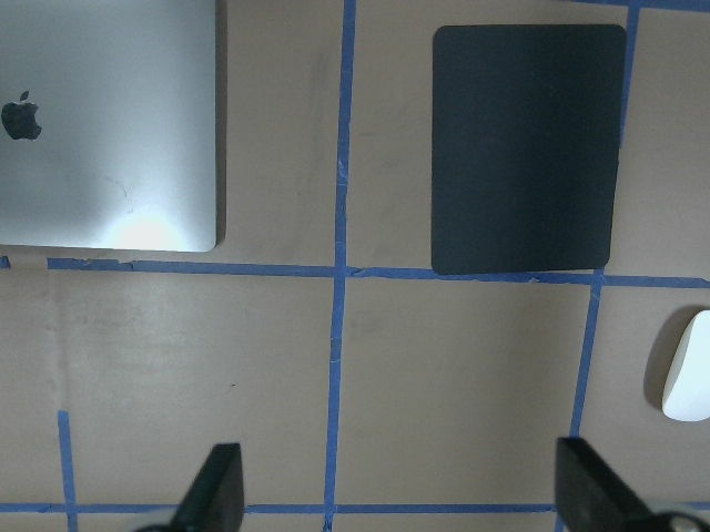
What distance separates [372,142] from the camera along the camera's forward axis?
432mm

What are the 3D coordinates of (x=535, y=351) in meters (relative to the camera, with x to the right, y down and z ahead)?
(0.168, 0.079, 0.483)

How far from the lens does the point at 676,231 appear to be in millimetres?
468

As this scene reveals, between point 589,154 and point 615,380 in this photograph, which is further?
point 615,380

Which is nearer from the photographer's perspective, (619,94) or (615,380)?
(619,94)

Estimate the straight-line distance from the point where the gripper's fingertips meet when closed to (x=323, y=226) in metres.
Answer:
0.301

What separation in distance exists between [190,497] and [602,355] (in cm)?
46.2

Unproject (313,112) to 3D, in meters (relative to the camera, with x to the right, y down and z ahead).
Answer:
(-0.035, -0.128, 0.423)

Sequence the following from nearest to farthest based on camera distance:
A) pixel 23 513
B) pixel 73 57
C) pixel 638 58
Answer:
pixel 73 57 → pixel 638 58 → pixel 23 513

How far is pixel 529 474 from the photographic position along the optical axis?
51.0 cm

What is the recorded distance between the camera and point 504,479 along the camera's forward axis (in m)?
0.509

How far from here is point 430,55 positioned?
42.0 cm

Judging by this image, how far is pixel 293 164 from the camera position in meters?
0.431

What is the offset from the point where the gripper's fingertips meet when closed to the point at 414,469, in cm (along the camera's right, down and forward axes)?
(4.4, 13.8, 33.9)

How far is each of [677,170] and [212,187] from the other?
1.330ft

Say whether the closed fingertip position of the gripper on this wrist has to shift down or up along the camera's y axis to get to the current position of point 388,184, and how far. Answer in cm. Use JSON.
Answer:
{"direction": "up", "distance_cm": 12.9}

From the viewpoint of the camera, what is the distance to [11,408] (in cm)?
45.5

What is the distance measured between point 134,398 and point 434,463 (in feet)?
0.941

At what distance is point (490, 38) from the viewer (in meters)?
0.420

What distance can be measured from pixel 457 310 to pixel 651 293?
18.4 centimetres

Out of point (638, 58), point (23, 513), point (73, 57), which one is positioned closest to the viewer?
point (73, 57)

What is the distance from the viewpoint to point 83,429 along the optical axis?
465 millimetres

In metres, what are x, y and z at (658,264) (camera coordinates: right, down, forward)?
(0.278, -0.003, 0.473)

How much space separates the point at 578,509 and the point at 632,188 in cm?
39.9

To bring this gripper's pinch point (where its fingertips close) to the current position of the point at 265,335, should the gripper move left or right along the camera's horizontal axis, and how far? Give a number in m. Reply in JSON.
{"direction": "left", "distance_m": 0.093}

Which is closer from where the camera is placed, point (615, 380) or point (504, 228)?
point (504, 228)

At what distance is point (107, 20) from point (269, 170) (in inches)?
6.49
